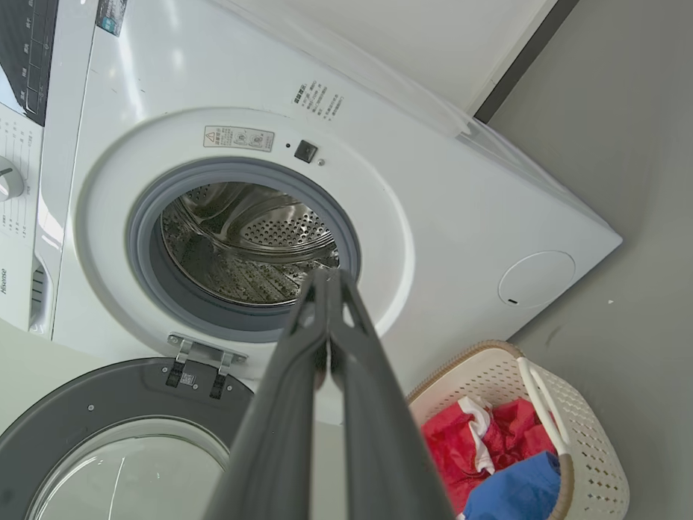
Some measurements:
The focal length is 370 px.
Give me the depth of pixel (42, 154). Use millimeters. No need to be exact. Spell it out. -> Four hundred twelve millimetres.
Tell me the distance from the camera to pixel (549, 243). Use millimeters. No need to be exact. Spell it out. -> Five hundred thirty-one millimetres.
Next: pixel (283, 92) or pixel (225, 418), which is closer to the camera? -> Pixel (283, 92).
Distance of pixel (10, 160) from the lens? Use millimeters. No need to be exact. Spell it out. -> Four hundred seventeen millimetres.
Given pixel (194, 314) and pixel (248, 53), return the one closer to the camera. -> Pixel (248, 53).
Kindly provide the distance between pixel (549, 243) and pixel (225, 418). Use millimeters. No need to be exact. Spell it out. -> Five hundred sixty-nine millimetres.
